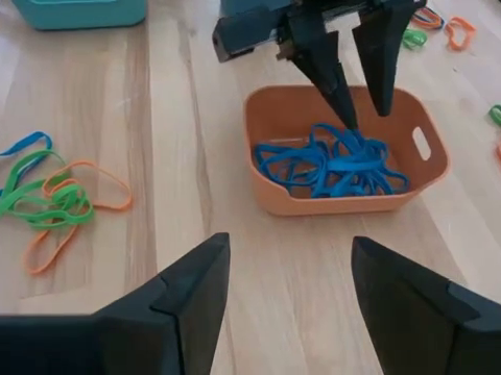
Operator: Along the approach direction, how far is the blue basket at (x=50, y=15) past the fingertips?
Robot: Around 326 mm
Operator: Operator question: is the blue basket at (x=50, y=15) to the gripper's left in this view?
Robot: Yes
Operator: Still short of the orange basket at (x=285, y=108) after the jaws advance 130 mm straight ahead?
Robot: Yes
Operator: Are you pointing at the orange basket at (x=285, y=108) closely enough that the miss is under 10 mm?
Robot: No
Operator: Am I supposed to move up or down in my camera frame to point at the blue basket at (x=50, y=15)?
Robot: Up
